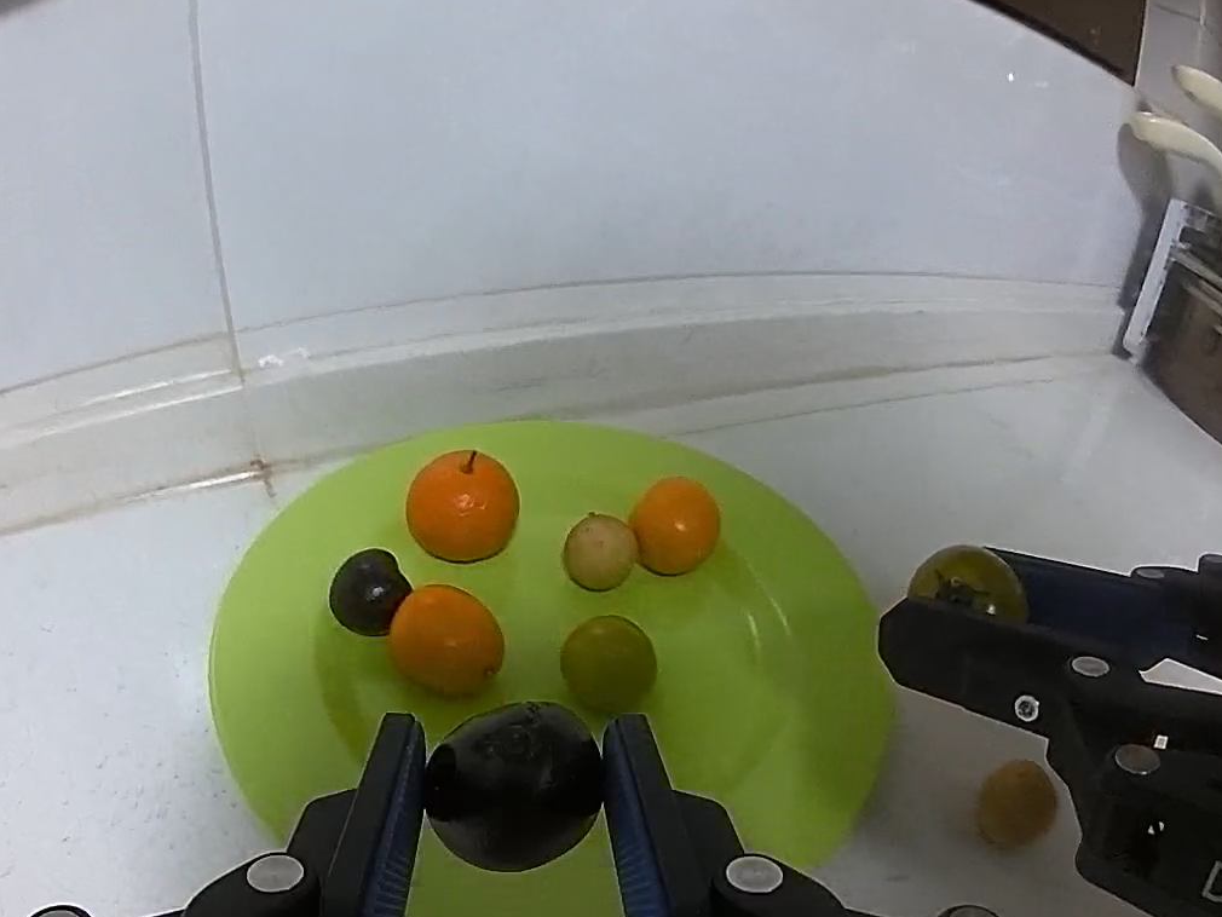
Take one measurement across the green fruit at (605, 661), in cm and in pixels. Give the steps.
Real size ≈ 2.9 cm
Edges: (573, 629), (642, 698)
Size in the image = √((642 - 573)² + (698 - 629)²) = 98 px
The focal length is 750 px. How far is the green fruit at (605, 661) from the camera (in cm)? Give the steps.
Distance from the camera = focal length · real size / size in the image = 750 · 2.9 / 98 = 22.2 cm
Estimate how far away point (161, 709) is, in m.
0.223
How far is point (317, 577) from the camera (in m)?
0.249
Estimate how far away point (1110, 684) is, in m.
0.087
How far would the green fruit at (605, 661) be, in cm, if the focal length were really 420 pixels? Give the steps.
Distance from the camera = focal length · real size / size in the image = 420 · 2.9 / 98 = 12.4 cm
